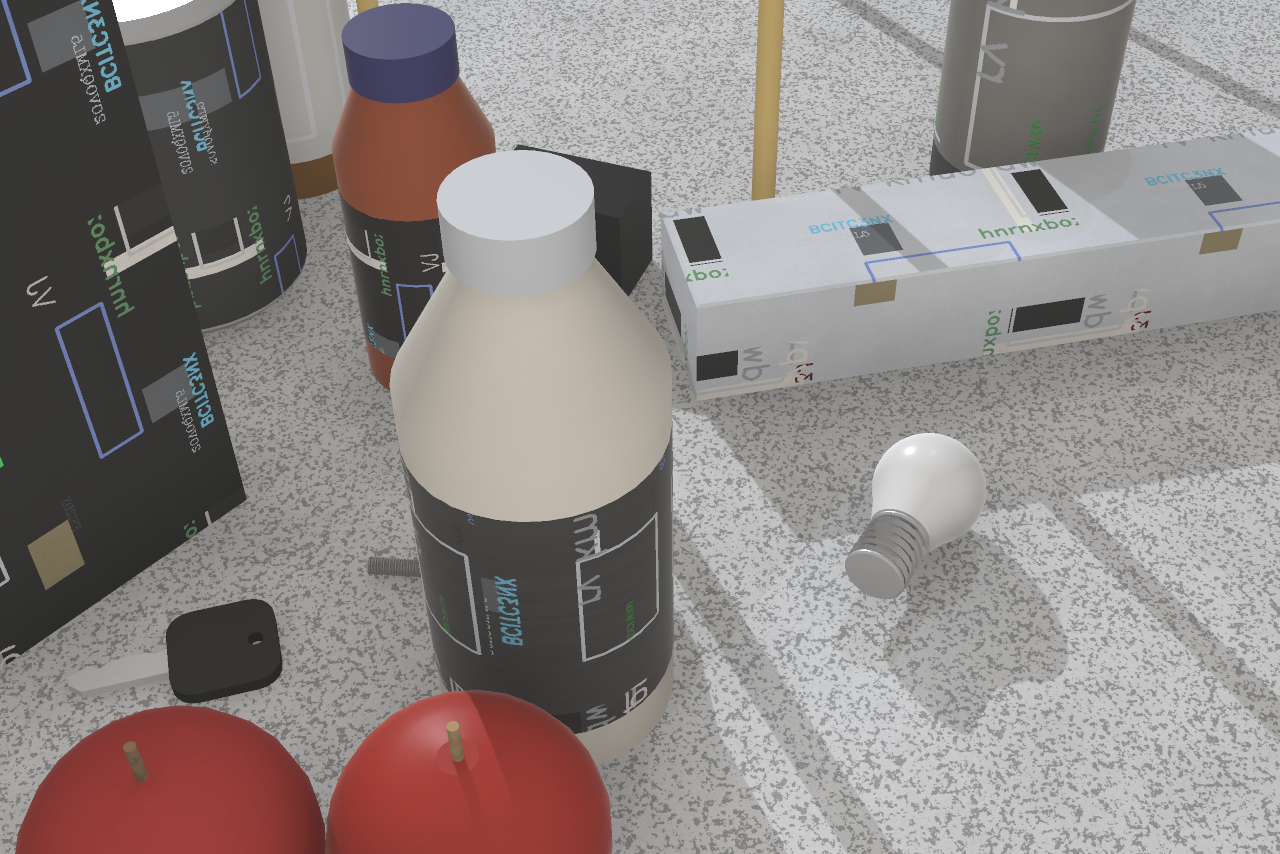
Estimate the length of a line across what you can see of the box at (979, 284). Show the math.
Physical size ≈ 5.9 cm
Edge pixels: (964, 171), (989, 354)
Size in pixels = √((989 − 964)² + (354 − 171)²) = 185 px
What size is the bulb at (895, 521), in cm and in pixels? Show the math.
Physical size ≈ 4.7 cm
Edge pixels: (846, 571), (968, 449)
Size in pixels = √((968 − 846)² + (571 − 449)²) = 173 px
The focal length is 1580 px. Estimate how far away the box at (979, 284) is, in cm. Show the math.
Distance = focal length × physical size ÷ size in pixels = 1580 × 5.9 ÷ 185 = 50.4 cm
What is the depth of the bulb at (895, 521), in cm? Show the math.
Distance = focal length × physical size ÷ size in pixels = 1580 × 4.7 ÷ 173 = 42.9 cm
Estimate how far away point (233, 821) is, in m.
0.311
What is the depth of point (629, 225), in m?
0.497
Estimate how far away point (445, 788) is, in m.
0.312
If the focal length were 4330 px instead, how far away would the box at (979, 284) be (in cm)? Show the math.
Distance = focal length × physical size ÷ size in pixels = 4330 × 5.9 ÷ 185 = 138.1 cm
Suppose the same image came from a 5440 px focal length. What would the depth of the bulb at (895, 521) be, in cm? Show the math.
Distance = focal length × physical size ÷ size in pixels = 5440 × 4.7 ÷ 173 = 147.8 cm
